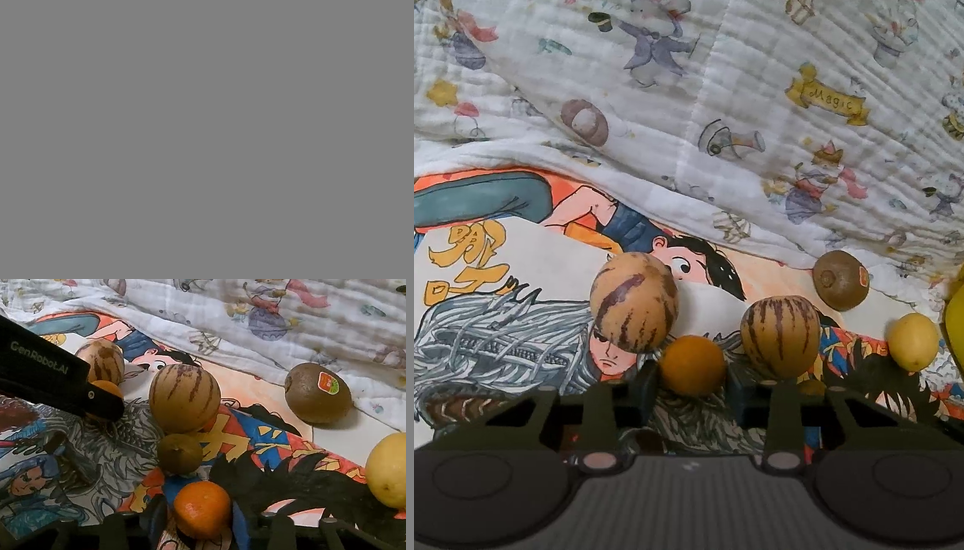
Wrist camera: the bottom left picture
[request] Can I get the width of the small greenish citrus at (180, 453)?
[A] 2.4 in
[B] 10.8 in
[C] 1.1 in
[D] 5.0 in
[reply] C
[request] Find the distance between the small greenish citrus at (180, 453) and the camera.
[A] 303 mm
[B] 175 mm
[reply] B
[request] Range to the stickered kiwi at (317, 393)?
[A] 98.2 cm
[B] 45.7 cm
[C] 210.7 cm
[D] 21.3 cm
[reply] D
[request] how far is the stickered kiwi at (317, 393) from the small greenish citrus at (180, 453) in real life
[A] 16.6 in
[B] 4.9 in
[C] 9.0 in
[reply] B
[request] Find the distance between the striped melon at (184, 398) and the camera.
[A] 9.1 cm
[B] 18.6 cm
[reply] B
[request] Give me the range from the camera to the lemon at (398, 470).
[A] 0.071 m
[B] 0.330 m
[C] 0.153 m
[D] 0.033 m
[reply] C
